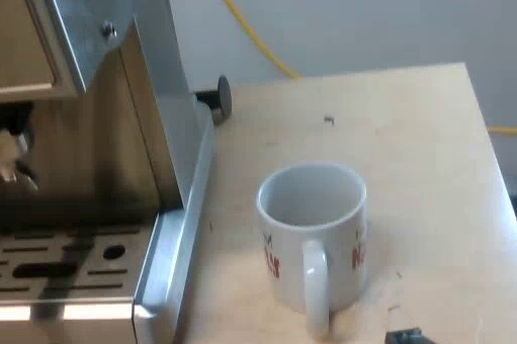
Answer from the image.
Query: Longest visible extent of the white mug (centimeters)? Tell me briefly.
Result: Looks like 13.6 centimetres.
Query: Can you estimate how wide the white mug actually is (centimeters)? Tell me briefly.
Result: About 7.5 centimetres.
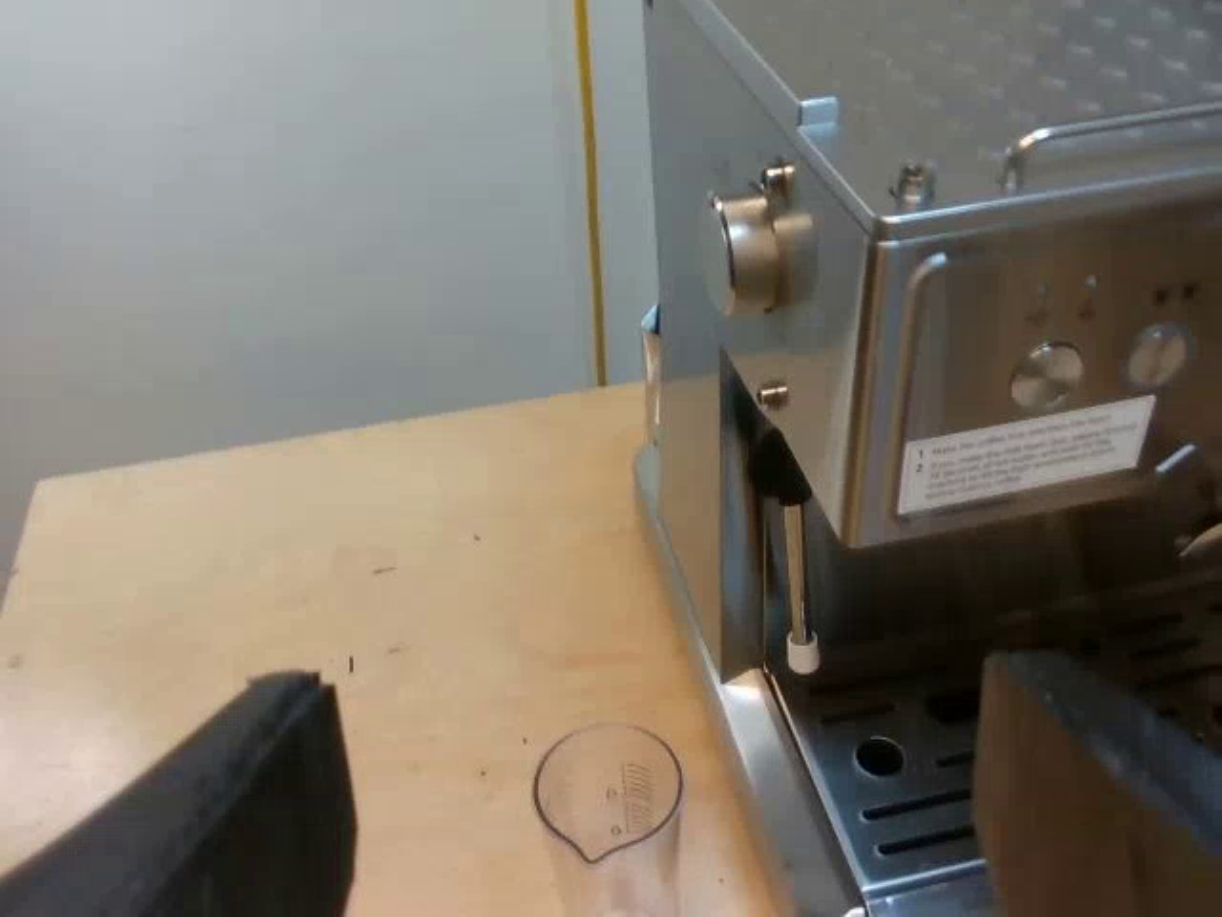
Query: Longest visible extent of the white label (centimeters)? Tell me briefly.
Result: Looks like 6.7 centimetres.
